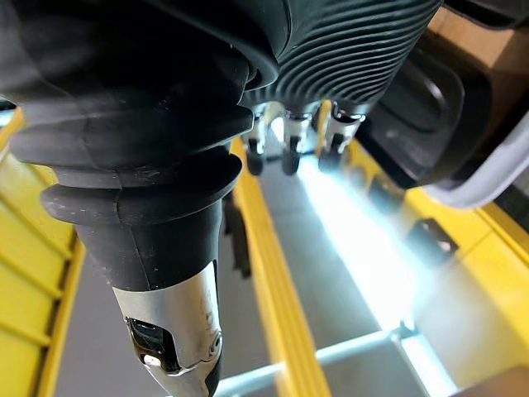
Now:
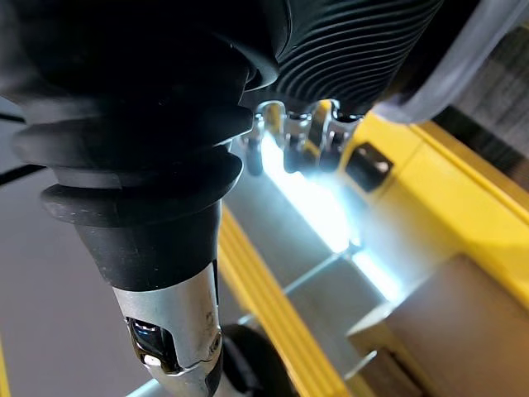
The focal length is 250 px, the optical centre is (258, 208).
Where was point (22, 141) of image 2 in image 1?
on the gripper
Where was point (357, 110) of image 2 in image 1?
on the gripper
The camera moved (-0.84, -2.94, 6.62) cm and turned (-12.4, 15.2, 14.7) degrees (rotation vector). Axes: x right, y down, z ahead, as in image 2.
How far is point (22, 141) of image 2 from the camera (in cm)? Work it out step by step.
In image 1: it moves with the camera, so can't triangulate
Depth ≈ 5.4 cm
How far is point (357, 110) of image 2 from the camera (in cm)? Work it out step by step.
In image 1: it moves with the camera, so can't triangulate
Depth ≈ 12.1 cm
